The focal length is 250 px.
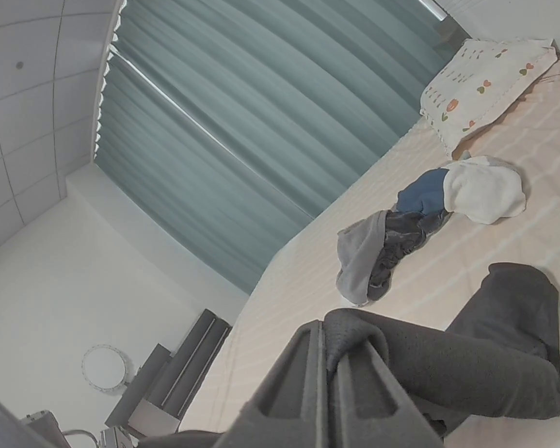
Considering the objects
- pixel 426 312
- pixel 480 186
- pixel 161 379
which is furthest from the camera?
pixel 161 379

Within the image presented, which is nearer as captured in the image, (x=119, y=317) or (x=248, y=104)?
(x=248, y=104)

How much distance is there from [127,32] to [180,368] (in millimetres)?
3272

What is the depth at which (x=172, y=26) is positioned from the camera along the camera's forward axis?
1567 mm

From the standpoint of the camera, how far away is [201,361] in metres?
2.586

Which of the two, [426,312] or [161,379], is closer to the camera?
[426,312]

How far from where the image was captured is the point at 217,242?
9.342 ft

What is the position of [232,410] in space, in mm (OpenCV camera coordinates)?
(-188, 663, 798)

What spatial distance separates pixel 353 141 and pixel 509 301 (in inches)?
61.95

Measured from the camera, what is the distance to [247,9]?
1323 mm

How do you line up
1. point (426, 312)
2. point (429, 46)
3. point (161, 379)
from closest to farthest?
point (426, 312), point (429, 46), point (161, 379)

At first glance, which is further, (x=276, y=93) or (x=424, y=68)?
(x=276, y=93)

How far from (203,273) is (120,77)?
236.2cm

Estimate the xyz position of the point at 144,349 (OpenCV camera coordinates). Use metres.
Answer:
(-1.572, 1.446, 2.628)

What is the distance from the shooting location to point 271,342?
93.7 centimetres

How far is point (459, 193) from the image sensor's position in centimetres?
37.8

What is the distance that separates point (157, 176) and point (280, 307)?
2196 mm

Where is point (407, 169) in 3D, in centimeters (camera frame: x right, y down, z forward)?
(48.1, -20.2, 86.0)

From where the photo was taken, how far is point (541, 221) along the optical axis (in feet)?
0.847

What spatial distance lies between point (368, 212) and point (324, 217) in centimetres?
58.4

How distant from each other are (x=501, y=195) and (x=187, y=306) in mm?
3263

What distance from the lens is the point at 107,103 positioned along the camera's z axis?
2316mm

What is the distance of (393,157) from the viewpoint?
3.551ft
